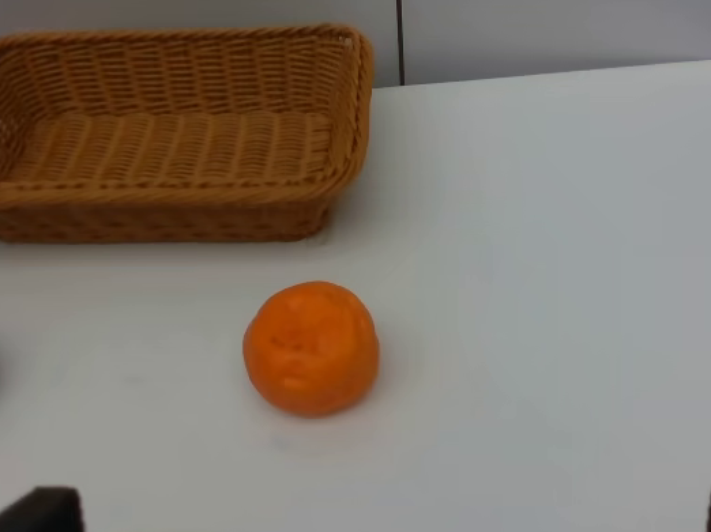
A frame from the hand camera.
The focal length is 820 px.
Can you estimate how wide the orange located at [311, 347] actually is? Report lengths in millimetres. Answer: 71 millimetres.
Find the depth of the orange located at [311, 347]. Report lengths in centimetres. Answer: 41.9 centimetres.
